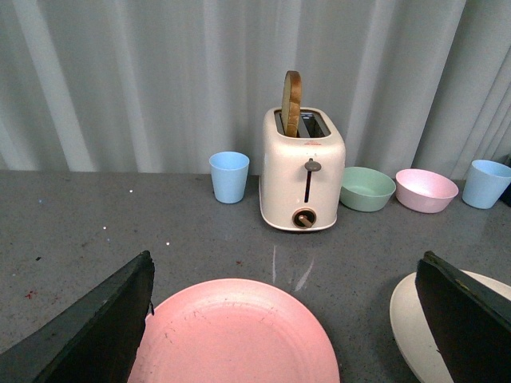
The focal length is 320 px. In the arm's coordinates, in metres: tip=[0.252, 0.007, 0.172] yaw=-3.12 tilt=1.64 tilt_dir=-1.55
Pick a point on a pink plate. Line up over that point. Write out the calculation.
Pink plate: pixel (235, 335)
Where the gripper would land: below the image
Error right in the image ≈ -0.024 m
Error up in the image ≈ 0.185 m
Image right, in the arm's axes = (cos(yaw), sin(yaw)) = (cos(-3.12), sin(-3.12)) = (-1.000, -0.022)
Image up, in the arm's axes = (-sin(yaw), cos(yaw)) = (0.022, -1.000)
Move = error right * image right + error up * image up = -0.024 * (-1.000, -0.022) + 0.185 * (0.022, -1.000) = (0.028, -0.184) m
Goal = tip + move = (0.252, 0.007) + (0.028, -0.184) = (0.280, -0.177) m
Length of the move = sqrt(0.028^2 + (-0.184)^2) = 0.186 m
Lined up before moving (within 0.02 m)? 0.186 >= 0.02, so no
